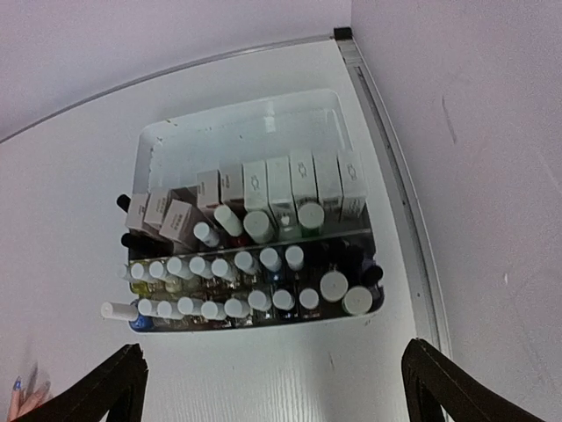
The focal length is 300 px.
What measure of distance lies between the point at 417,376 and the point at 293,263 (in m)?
0.172

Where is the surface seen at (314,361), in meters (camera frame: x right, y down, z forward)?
(0.041, 0.152, 0.280)

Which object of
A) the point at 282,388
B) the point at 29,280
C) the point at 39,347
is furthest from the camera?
the point at 29,280

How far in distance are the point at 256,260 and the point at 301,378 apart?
0.134 m

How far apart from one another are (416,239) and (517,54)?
0.771 ft

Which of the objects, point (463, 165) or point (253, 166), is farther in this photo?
point (253, 166)

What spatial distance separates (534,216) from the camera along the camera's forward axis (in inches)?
5.59

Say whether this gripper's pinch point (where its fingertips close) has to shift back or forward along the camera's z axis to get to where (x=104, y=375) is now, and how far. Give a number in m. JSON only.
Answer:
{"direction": "back", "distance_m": 0.024}

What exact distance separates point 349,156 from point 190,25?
352mm

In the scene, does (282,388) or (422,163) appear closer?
(282,388)

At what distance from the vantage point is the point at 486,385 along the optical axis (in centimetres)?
19.5

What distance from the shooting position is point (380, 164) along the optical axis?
0.351m

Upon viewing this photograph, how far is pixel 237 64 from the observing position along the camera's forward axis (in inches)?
17.35

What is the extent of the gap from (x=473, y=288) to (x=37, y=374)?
0.561 meters

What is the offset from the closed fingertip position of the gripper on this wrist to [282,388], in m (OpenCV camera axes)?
(0.008, 0.128, 0.180)

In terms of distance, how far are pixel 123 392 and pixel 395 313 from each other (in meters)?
0.275

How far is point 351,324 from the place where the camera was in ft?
0.943

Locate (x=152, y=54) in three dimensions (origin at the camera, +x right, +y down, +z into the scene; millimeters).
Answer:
(-214, -274, 451)

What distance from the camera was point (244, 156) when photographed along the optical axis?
0.372m

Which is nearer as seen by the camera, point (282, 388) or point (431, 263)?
point (282, 388)

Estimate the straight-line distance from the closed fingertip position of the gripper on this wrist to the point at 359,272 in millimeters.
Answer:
166

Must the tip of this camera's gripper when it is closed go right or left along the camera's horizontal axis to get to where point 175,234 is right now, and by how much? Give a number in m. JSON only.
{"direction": "left", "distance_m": 0.093}

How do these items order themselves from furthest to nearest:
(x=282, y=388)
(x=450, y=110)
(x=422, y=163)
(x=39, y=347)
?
(x=39, y=347), (x=422, y=163), (x=282, y=388), (x=450, y=110)

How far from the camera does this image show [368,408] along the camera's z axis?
0.831ft

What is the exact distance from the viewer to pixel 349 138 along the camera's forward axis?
340 millimetres

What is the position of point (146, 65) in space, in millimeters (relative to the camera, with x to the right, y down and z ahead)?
(-233, -265, 470)

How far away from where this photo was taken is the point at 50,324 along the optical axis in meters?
0.329
